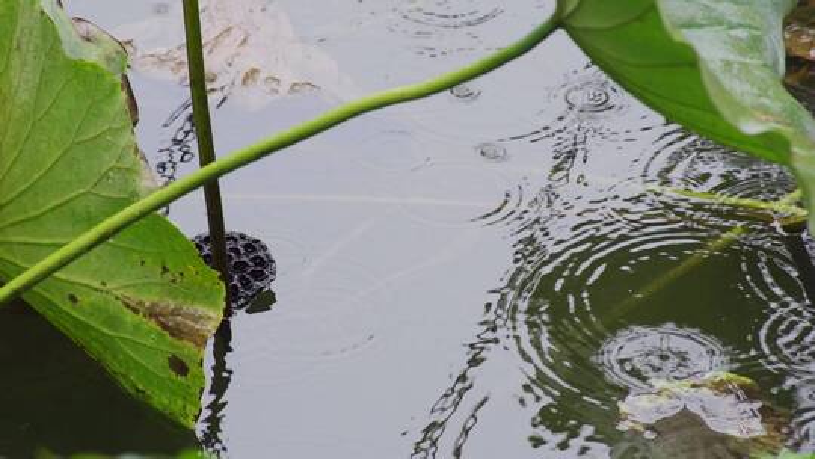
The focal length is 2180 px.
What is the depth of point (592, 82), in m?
2.918
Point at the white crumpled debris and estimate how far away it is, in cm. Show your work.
Pixel: (699, 402)
Edges: (619, 403), (759, 406)
Size in the image = √((759 - 619)² + (406 - 403)²) = 140 px
Physical size ≈ 15.0 cm
Distance from the camera = focal length · physical size / size in the image = 2180 · 15.0 / 140 = 233.6 cm
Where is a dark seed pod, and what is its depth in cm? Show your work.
Pixel: (242, 264)
Edges: (204, 233), (267, 289)
Size in the image = √((267 - 204)² + (289 - 233)²) = 84 px
Physical size ≈ 9.8 cm
Distance from the camera = focal length · physical size / size in the image = 2180 · 9.8 / 84 = 254.3 cm
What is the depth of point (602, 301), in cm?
248.6
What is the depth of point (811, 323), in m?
2.455
